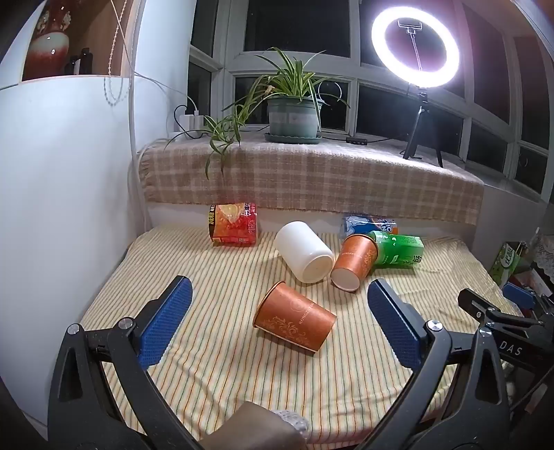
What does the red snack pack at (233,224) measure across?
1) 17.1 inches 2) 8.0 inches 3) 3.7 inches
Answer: 3
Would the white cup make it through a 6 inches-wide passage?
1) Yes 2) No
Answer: 1
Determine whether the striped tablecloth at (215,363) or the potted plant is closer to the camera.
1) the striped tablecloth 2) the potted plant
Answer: 1
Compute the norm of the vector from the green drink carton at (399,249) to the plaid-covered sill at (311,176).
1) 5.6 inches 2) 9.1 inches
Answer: 2
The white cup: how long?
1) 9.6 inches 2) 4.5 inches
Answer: 2
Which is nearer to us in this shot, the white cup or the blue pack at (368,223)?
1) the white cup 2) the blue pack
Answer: 1
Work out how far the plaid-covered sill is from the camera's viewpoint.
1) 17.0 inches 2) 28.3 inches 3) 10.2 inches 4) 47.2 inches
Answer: 1
